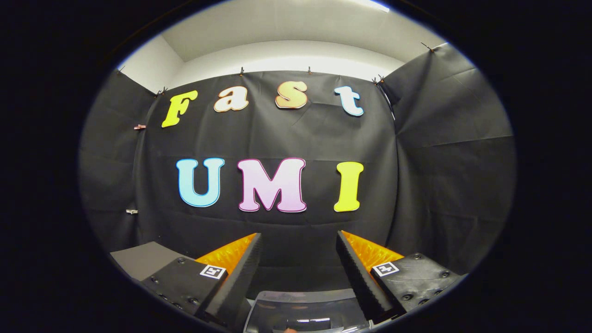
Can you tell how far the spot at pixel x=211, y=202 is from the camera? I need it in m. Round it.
0.73 metres
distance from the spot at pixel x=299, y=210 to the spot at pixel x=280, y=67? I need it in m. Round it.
1.14 metres
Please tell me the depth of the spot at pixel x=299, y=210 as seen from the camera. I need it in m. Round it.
0.77 metres
